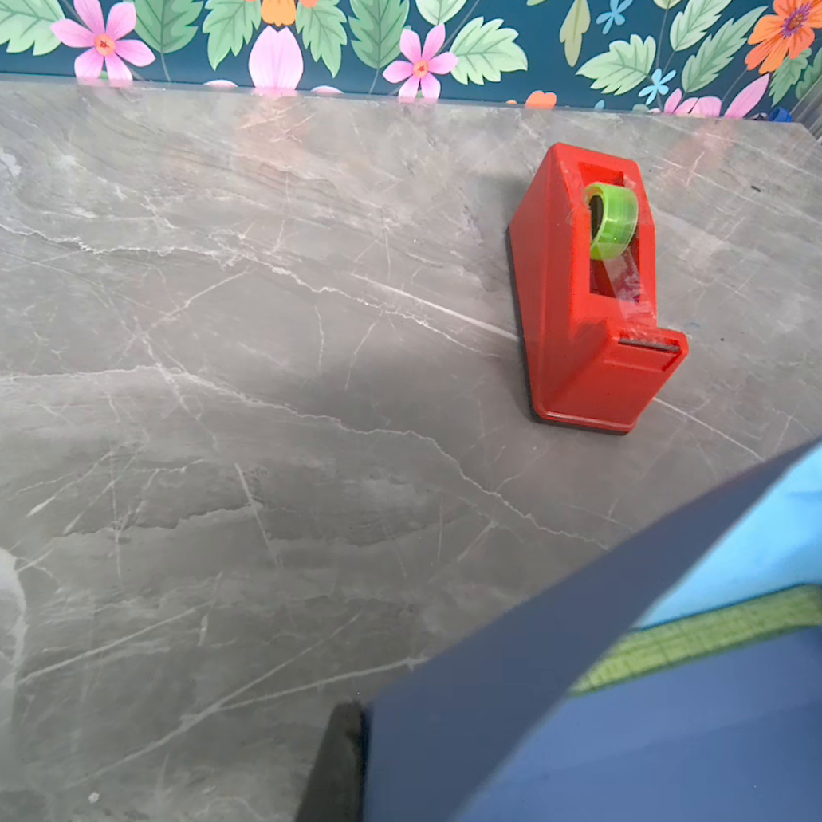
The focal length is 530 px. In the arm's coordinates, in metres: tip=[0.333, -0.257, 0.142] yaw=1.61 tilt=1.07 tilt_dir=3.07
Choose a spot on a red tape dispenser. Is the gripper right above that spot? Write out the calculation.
Red tape dispenser: at (588, 292)
Where the gripper would land: (293, 777)
Gap right in the picture ≈ 0.136 m
Gap up in the picture ≈ 0.203 m
Picture right, in the arm's axes = (cos(yaw), sin(yaw)) = (cos(1.61), sin(1.61)) = (-0.039, 0.999)
Picture up, in the arm's axes = (-sin(yaw), cos(yaw)) = (-0.999, -0.039)
Move = gap right × picture right + gap up × picture up = 0.136 × (-0.039, 0.999) + 0.203 × (-0.999, -0.039) = (-0.208, 0.128) m
New position = tip + move = (0.333, -0.257) + (-0.208, 0.128) = (0.125, -0.129) m
Length of the move = √((-0.208)² + 0.128²) = 0.244 m
Lined up (within 0.02 m)? 0.244 ≥ 0.02, so no
